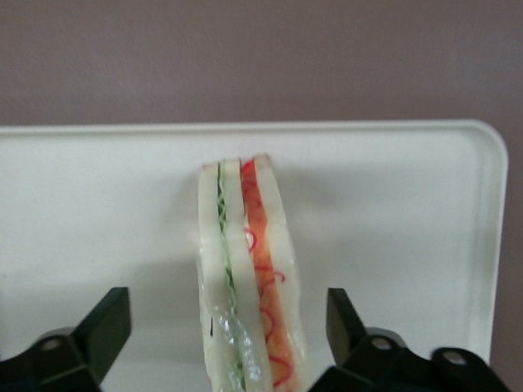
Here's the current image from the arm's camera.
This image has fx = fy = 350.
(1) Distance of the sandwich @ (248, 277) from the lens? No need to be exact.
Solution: approximately 18 cm
